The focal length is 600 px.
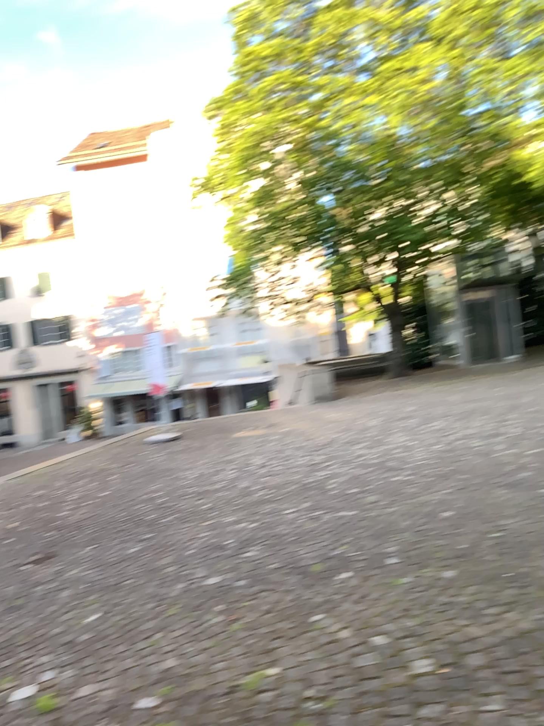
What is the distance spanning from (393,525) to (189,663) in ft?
6.54

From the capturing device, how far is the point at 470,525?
13.3ft

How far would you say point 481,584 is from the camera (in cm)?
317

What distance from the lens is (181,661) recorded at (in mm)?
2850

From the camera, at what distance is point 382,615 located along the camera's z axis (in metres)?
2.99

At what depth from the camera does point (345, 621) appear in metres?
2.99

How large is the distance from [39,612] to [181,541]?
1.29 m

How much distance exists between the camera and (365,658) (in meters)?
2.60

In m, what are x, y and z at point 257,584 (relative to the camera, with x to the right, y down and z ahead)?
(-0.08, 1.40, 3.68)

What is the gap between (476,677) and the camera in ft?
7.64

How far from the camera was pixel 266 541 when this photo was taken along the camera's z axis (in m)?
4.53

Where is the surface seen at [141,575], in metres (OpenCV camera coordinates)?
(-0.91, 1.55, 4.24)

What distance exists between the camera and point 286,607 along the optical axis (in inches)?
129

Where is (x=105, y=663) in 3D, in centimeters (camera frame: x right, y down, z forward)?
(-81, 151, 295)
